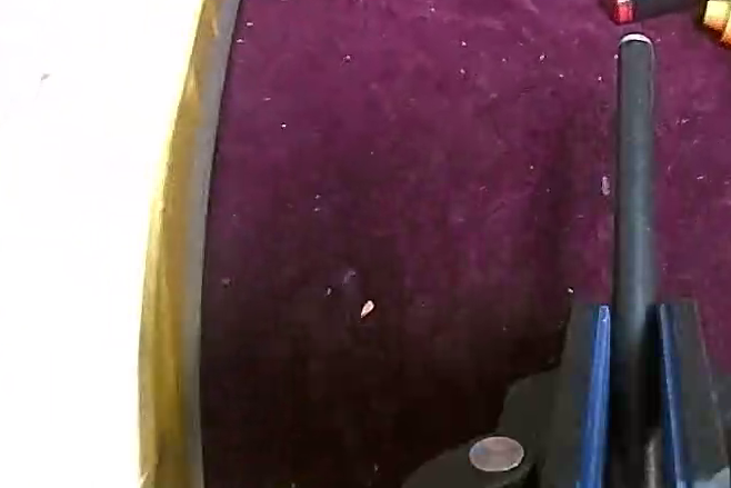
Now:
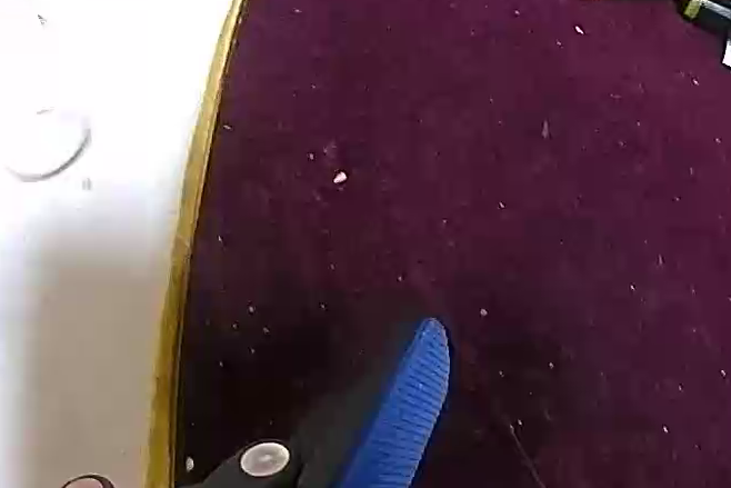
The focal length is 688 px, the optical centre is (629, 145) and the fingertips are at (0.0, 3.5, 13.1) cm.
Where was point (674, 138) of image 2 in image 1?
out of view
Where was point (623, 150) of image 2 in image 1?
[703, 184]
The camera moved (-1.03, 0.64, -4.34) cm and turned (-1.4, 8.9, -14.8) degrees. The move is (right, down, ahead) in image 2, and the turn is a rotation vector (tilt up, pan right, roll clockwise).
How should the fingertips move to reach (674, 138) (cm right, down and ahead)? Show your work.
In image 1: out of view, so can't triangulate
Depth by eye: about 27.7 cm
Right of the camera = (x - centre x) * depth / focal length = (674 - 629) * 27.7 / 688 = 1.8 cm
Down from the camera = (y - centre y) * depth / focal length = (138 - 145) * 27.7 / 688 = -0.3 cm
From the fingertips = (right, down, depth) - fingertips = (1.8, -0.3, 27.7) - (0.0, 3.5, 13.1) = (1.8, -3.8, 14.6) cm
Between the fingers? no
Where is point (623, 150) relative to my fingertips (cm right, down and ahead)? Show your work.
In image 1: (703, 184)
Lens distortion: small
Corrected for the turn = (703, 184) rotated by (1.4, -8.9, 14.8) degrees = (587, 171)
Disparity in x = 587 - 623 = -36 px
Pixels from centre = 587 - 629 = -42 px
Depth = (focal length * move right - pixels from centre * move ahead) / disparity = (688 * (-1.03) - (-42) * (-4.34)) / (-36) = (-708.64 - 182.28) / (-36) = -890.92 / (-36) = 24.7 cm
Right of the camera = (x - centre x) * depth / focal length = (623 - 629) * 24.7 / 688 = -0.2 cm
Down from the camera = (y - centre y) * depth / focal length = (150 - 145) * 24.7 / 688 = 0.2 cm
From the fingertips = (right, down, depth) - fingertips = (-0.2, 0.2, 24.7) - (0.0, 3.5, 13.1) = (-0.2, -3.3, 11.6) cm
Between the fingers? no
